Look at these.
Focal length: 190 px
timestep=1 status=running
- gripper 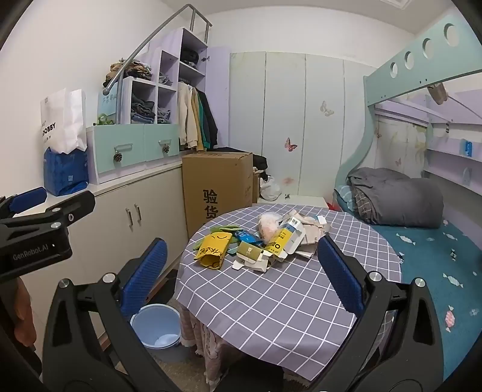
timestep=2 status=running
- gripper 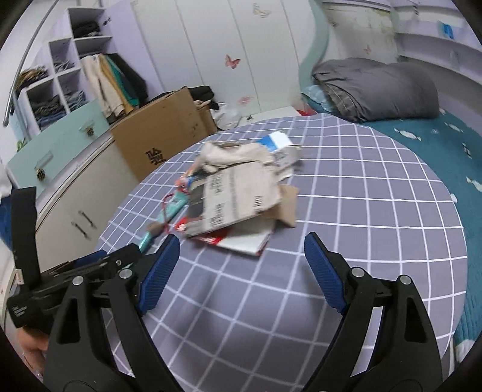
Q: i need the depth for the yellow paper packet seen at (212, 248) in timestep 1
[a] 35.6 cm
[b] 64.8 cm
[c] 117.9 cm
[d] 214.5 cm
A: [a] 35.6 cm
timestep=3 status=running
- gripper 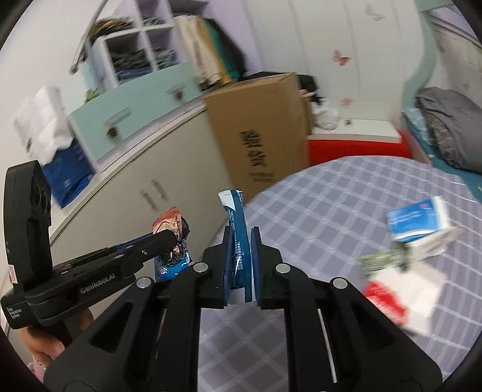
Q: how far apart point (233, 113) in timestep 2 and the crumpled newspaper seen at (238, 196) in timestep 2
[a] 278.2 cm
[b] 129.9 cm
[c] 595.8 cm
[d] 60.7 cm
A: [b] 129.9 cm
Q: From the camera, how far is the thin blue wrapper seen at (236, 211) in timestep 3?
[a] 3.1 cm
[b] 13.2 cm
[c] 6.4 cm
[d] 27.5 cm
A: [b] 13.2 cm
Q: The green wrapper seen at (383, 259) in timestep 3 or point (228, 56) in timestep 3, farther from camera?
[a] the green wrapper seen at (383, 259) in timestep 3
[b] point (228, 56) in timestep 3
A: [b] point (228, 56) in timestep 3
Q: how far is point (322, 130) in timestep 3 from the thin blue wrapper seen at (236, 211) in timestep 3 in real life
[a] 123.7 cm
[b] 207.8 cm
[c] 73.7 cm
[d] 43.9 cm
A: [a] 123.7 cm
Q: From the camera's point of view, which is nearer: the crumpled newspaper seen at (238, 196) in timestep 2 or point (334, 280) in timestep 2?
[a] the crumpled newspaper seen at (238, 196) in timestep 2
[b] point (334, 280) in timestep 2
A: [b] point (334, 280) in timestep 2
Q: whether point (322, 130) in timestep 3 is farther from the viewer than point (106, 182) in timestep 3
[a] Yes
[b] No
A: [a] Yes
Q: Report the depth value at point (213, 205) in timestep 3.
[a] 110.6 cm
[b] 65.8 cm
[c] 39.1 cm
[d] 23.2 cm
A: [a] 110.6 cm
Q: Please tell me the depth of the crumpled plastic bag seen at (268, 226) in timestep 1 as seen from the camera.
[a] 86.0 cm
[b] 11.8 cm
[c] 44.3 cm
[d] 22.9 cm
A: [c] 44.3 cm
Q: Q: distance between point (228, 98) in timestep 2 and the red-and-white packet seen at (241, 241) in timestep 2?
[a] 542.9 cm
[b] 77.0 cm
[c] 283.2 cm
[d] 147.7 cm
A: [d] 147.7 cm
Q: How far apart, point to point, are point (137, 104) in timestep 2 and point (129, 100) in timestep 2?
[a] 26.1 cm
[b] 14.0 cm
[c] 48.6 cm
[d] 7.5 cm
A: [d] 7.5 cm
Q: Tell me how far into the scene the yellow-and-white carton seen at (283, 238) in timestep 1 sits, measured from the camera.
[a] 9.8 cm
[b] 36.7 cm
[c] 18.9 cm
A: [b] 36.7 cm
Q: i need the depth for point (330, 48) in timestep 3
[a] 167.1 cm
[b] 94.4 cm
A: [b] 94.4 cm
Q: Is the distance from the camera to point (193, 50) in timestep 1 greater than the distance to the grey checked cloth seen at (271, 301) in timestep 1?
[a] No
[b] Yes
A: [b] Yes
